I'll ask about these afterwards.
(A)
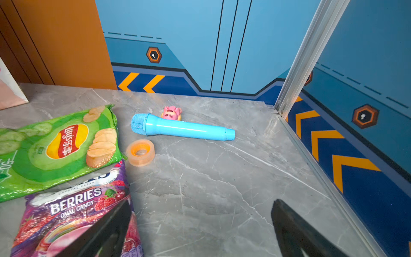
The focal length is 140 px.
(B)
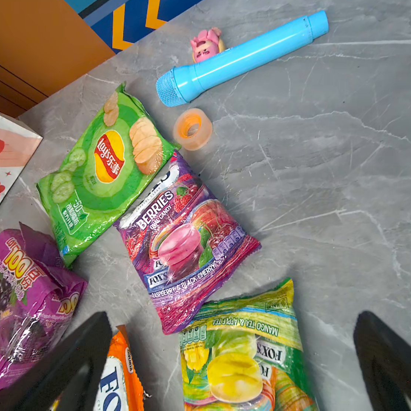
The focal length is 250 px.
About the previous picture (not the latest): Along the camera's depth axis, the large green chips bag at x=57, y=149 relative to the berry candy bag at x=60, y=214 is farther.
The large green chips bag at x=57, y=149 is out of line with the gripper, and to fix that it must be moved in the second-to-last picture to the right.
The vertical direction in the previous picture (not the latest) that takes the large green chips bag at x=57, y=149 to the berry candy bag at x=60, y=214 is down.
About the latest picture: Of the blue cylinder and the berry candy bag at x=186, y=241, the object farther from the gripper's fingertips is the blue cylinder.
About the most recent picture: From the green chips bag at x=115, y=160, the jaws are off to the right as seen in the photo.
